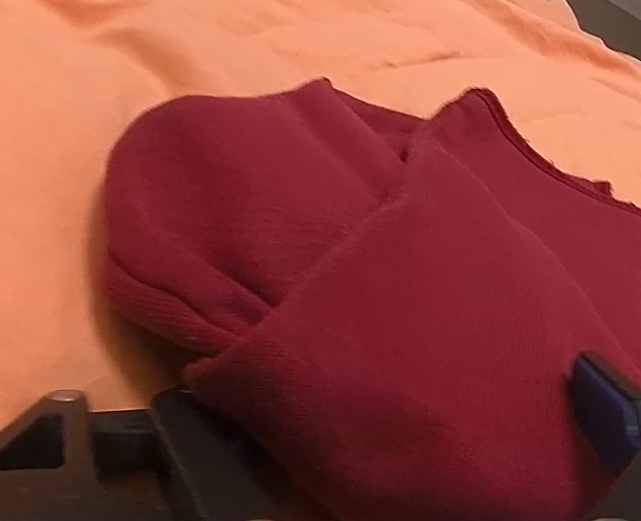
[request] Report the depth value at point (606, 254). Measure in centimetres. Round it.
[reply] It's 26 centimetres away.
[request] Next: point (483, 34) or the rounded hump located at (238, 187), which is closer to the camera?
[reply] The closer one is the rounded hump located at (238, 187).
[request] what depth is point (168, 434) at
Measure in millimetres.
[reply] Roughly 92 millimetres from the viewpoint.
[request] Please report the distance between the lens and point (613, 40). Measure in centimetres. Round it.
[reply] About 197 centimetres from the camera.
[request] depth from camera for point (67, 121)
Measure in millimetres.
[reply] 180 millimetres, roughly.
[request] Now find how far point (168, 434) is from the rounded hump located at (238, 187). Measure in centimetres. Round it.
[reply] Somewhere around 7 centimetres.
